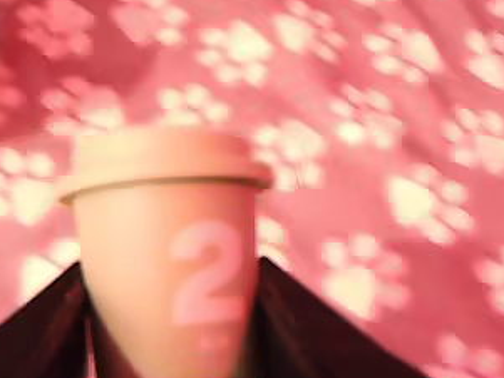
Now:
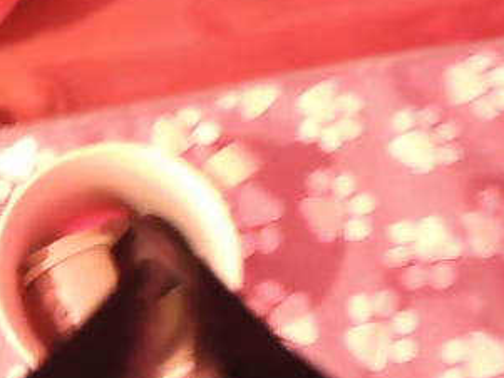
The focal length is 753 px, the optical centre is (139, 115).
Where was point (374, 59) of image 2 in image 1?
out of view
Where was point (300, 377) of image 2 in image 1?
on the gripper
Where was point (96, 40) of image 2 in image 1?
out of view
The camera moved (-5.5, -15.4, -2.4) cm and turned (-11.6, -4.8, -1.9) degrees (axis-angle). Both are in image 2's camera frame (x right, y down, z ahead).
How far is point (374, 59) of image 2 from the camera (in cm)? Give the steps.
In image 1: out of view, so can't triangulate
Depth: about 37.5 cm
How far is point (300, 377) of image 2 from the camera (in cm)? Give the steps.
In image 1: it moves with the camera, so can't triangulate
Depth: about 8.7 cm
